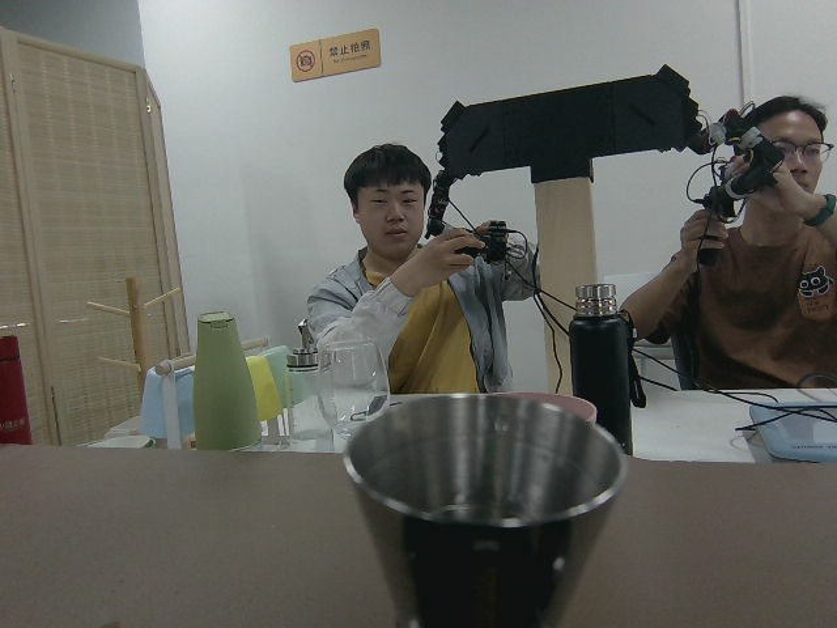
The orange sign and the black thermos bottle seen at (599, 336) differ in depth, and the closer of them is the black thermos bottle.
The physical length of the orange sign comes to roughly 40 cm.
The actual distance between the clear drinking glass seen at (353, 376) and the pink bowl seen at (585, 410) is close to 27 cm.
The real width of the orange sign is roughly 15 cm.
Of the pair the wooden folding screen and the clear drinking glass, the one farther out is the wooden folding screen.
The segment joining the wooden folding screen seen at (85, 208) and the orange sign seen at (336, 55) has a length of 129 cm.
